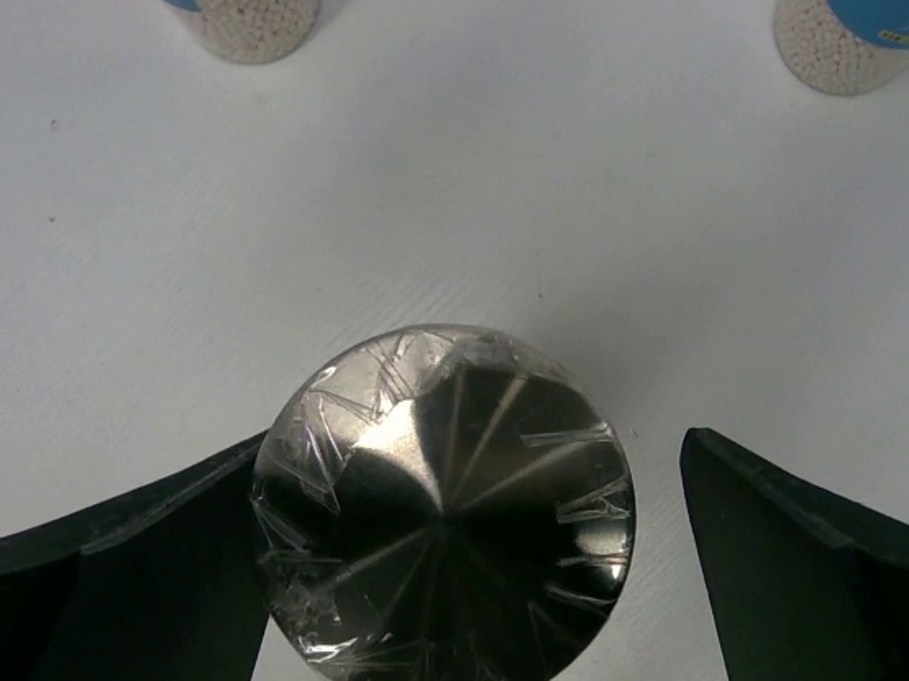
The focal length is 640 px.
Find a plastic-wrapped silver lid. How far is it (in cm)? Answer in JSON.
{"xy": [443, 494], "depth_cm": 10.8}
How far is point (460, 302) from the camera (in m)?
0.262
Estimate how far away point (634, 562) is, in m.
0.261
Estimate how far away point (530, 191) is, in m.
0.264
